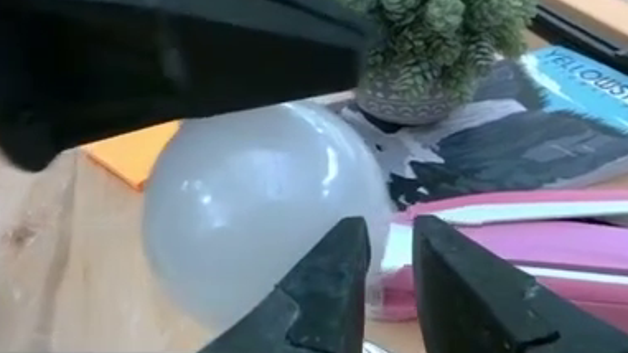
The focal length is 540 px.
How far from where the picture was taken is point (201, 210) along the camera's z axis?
0.423 ft

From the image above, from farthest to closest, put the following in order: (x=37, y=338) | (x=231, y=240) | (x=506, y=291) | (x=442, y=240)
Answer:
(x=37, y=338) → (x=231, y=240) → (x=442, y=240) → (x=506, y=291)

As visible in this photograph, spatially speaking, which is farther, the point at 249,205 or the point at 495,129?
the point at 495,129

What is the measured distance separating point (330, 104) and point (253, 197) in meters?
0.292

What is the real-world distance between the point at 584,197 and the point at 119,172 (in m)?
0.289

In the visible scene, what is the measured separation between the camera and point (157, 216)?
134mm

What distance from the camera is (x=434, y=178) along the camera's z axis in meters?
0.326

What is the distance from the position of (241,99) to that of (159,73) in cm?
1.8

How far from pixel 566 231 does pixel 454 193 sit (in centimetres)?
7.3

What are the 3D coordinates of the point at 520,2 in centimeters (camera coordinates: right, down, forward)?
(11.5, -9.7, 29.0)

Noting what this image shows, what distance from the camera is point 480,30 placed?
11.91 inches

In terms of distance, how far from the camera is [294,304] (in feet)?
0.232

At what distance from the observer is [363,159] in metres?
0.138

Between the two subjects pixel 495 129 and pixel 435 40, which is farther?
pixel 495 129

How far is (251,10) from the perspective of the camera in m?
0.104

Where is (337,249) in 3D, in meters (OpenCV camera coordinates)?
(0.004, 0.012, 0.089)

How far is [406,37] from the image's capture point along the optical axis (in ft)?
0.984

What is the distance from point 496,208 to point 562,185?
0.235 feet

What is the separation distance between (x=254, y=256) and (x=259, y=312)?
58 millimetres

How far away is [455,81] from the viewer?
0.314 meters

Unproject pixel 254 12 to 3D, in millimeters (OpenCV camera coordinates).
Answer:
(-12, -32, 104)

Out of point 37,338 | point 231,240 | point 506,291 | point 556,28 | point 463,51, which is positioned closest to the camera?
point 506,291

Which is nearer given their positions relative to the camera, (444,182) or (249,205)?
(249,205)
